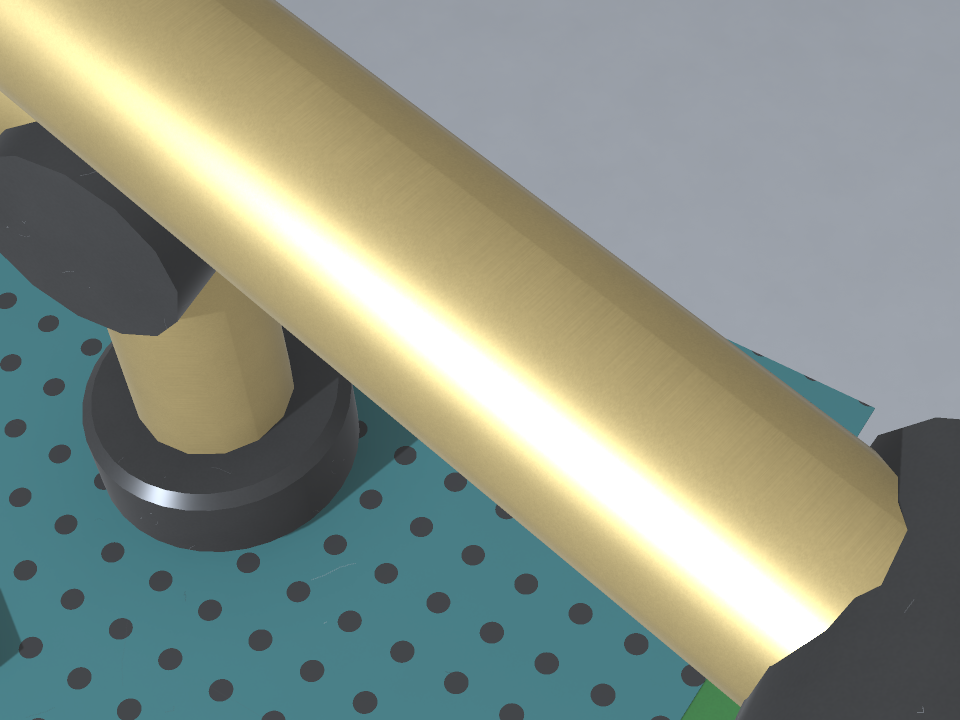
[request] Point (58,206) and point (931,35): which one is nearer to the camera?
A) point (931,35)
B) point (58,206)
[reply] B
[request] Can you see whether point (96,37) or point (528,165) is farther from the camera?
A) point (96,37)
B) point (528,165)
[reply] B
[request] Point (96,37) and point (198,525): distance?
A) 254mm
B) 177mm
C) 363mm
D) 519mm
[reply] A
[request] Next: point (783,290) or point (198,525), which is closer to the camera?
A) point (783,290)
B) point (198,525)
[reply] B
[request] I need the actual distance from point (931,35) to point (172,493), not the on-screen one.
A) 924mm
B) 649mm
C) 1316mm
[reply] C
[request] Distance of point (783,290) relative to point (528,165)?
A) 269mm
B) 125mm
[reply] A
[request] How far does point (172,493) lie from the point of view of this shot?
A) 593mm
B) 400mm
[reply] A
